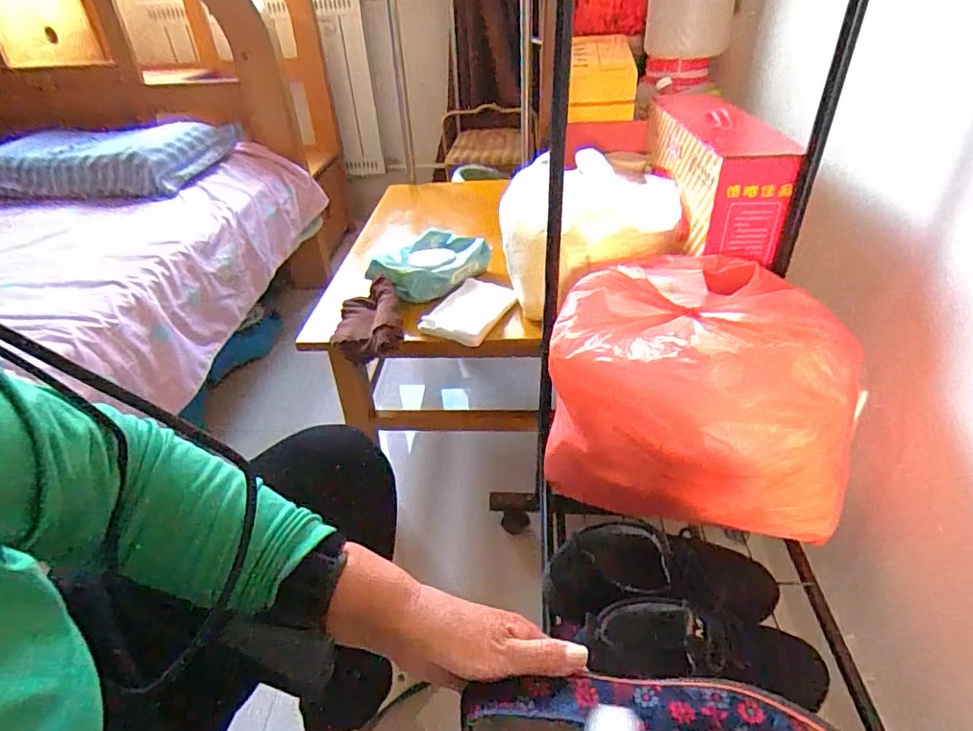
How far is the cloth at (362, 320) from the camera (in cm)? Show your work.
Opposite edges: (379, 277), (379, 358)
Physical size ~ 12.7 cm
Apparent size = 358 - 277 = 81 px
Focal length ~ 550 px
Depth = focal length * physical size / apparent size = 550 * 12.7 / 81 = 86.2 cm
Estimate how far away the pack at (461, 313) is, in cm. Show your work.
Opposite edges: (417, 327), (517, 299)
Physical size ~ 16.3 cm
Apparent size = sqrt((517 - 417)**2 + (327 - 299)**2) = 104 px
Depth = focal length * physical size / apparent size = 550 * 16.3 / 104 = 86.2 cm
